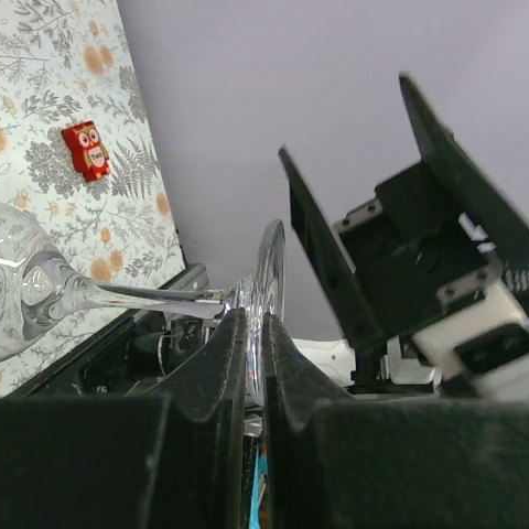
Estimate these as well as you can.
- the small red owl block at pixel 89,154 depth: 54.6 cm.
